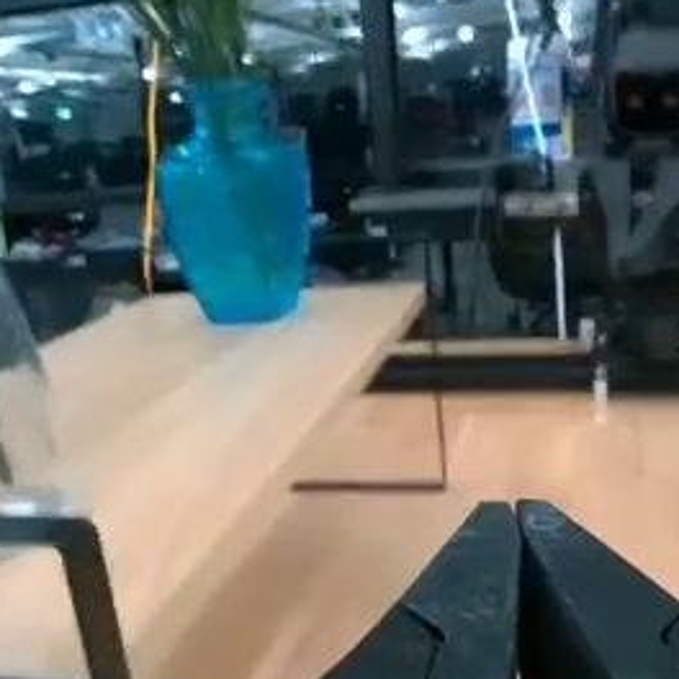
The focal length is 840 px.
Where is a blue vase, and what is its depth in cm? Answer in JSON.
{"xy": [232, 176], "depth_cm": 44.5}
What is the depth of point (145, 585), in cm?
20.8
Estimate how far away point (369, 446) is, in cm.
69.0
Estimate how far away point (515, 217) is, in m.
0.503
